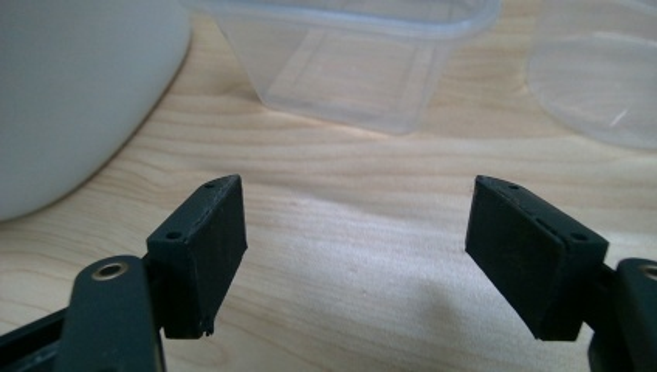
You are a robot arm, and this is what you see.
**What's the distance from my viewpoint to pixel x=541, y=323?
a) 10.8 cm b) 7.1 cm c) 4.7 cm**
b) 7.1 cm

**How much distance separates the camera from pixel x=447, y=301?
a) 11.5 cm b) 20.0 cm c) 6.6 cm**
a) 11.5 cm

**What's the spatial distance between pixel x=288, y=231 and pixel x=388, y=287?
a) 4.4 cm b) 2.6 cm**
a) 4.4 cm

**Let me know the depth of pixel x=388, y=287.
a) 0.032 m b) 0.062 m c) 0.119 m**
c) 0.119 m

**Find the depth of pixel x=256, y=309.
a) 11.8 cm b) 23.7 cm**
a) 11.8 cm

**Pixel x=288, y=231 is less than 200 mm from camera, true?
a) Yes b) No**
a) Yes

